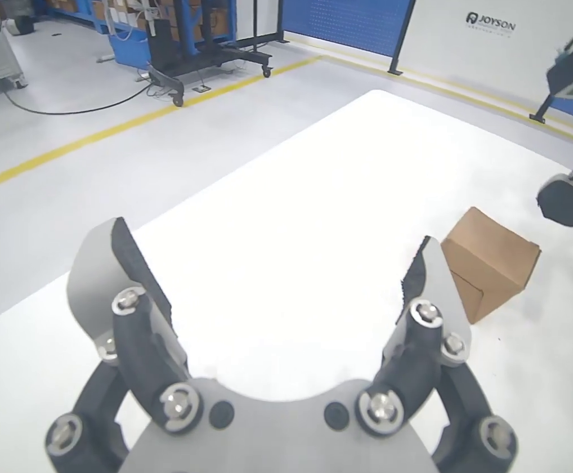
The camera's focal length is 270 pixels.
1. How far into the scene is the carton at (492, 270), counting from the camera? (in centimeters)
Maybe 26.0 cm.
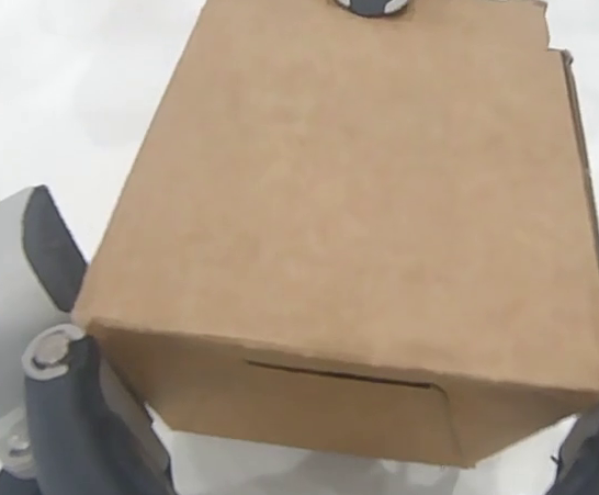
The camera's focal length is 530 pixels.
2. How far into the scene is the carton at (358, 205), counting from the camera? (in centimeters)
Maybe 8.9 cm.
